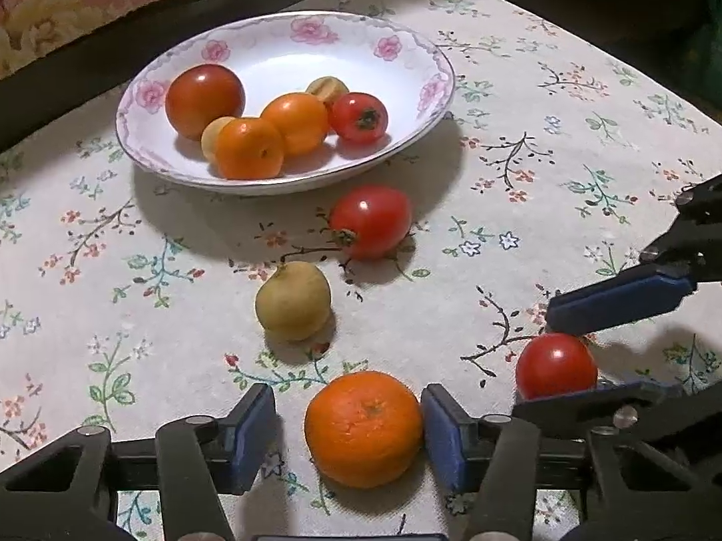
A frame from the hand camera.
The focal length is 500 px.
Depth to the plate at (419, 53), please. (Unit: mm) Maybe 268 millimeters.
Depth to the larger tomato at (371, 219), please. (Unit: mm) Maybe 195 millimeters.
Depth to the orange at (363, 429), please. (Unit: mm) Maybe 134 millimeters.
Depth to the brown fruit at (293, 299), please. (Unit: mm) Maybe 175 millimeters.
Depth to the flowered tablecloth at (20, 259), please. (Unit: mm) Maybe 220 millimeters.
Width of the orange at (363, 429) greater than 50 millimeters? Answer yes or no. no
